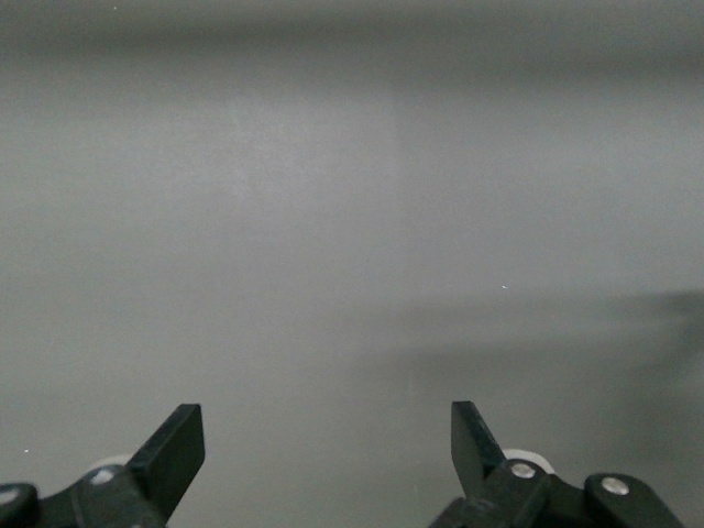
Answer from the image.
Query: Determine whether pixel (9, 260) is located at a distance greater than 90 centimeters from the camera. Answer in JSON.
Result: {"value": false}
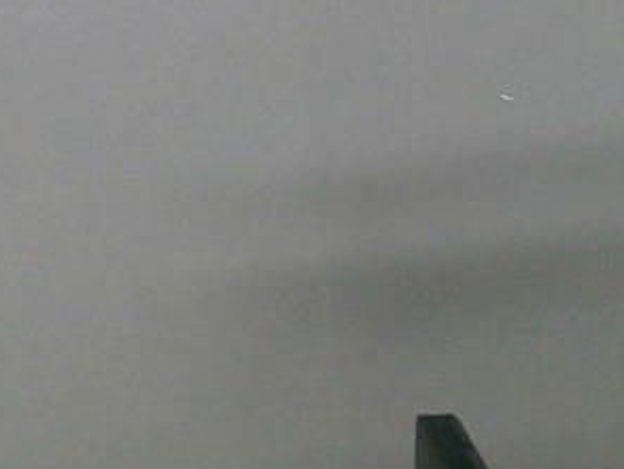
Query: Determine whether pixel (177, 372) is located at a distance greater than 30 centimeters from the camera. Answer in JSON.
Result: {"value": true}
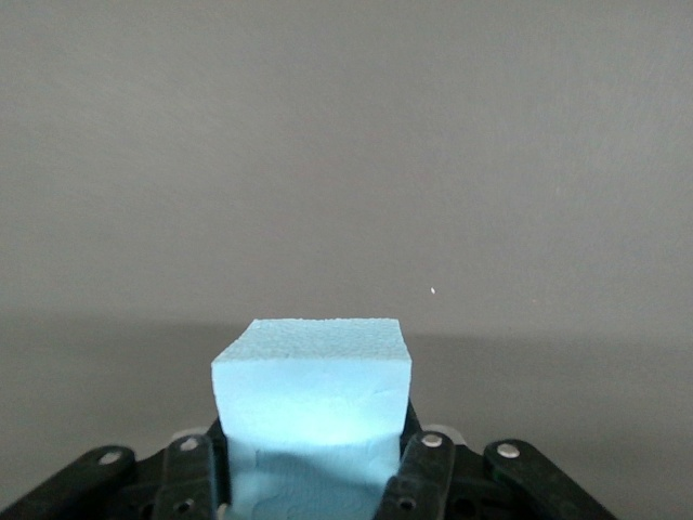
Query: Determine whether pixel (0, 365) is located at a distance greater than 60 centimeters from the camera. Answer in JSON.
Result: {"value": false}
